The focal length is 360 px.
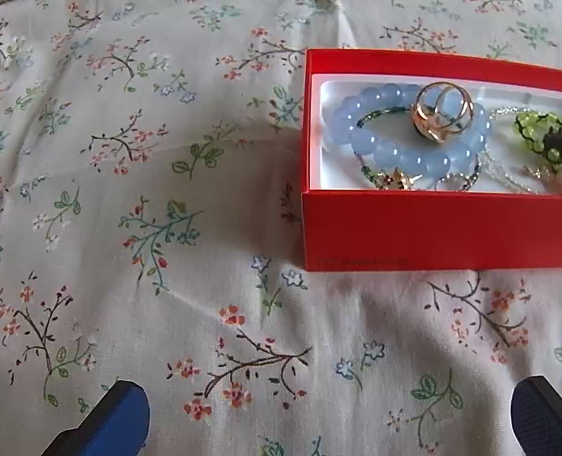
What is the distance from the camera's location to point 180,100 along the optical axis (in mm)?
261

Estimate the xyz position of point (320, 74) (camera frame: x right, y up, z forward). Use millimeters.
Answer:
(19, 80, 208)

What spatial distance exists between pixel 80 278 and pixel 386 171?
0.162 metres

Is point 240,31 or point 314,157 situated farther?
point 240,31

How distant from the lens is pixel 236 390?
6.78 inches

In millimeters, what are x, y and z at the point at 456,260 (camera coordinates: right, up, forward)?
(80, -14, 181)

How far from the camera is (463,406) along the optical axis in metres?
0.158

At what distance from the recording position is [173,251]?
20.5 cm

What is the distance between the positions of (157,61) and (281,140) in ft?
0.438

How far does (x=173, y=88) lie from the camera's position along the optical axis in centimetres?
26.9

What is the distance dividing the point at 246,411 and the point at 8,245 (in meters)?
0.184

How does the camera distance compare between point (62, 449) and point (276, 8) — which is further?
point (276, 8)

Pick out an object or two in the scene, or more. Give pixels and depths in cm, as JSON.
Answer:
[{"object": "red box", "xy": [484, 232], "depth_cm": 16.3}]

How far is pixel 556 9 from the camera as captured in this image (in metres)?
0.304

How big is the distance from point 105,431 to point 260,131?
0.615 ft

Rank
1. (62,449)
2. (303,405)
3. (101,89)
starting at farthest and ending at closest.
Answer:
(101,89)
(303,405)
(62,449)

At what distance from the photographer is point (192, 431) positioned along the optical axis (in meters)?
0.162

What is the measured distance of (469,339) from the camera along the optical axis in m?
0.173
